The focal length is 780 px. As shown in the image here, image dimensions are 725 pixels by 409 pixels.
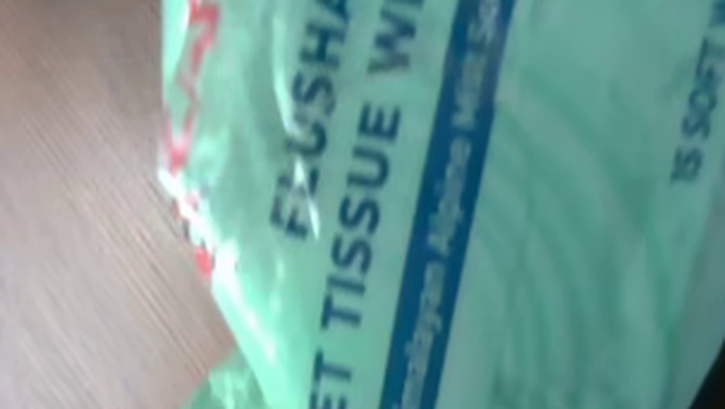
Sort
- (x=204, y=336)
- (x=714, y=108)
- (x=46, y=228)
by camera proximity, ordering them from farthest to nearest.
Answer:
(x=46, y=228)
(x=204, y=336)
(x=714, y=108)

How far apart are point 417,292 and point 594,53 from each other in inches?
0.99

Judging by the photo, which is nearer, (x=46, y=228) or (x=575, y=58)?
(x=575, y=58)

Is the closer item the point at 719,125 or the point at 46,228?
the point at 719,125

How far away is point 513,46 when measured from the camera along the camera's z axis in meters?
0.064

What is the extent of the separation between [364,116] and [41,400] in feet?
0.467

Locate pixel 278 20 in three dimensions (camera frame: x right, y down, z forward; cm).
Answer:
(-0.7, -1.6, 7.0)

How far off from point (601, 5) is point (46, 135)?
13.3 centimetres

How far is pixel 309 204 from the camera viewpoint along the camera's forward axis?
69mm

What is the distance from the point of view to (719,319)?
0.216 feet

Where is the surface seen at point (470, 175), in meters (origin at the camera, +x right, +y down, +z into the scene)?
(0.009, -0.002, 0.065)

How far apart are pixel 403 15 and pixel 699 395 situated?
2.46 inches

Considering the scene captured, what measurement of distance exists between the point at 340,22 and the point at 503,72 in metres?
0.015

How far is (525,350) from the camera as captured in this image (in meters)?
0.066

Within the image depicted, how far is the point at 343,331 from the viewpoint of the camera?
0.225ft

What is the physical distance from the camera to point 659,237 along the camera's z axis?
64 millimetres

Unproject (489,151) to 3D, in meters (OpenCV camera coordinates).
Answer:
(0.011, -0.004, 0.065)

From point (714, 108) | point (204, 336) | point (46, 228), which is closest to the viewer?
point (714, 108)

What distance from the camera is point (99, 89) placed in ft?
0.510

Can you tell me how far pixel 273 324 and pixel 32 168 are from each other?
0.118 meters

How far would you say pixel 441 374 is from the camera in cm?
6.7

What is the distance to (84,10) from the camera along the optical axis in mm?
155

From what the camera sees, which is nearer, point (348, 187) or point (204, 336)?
point (348, 187)
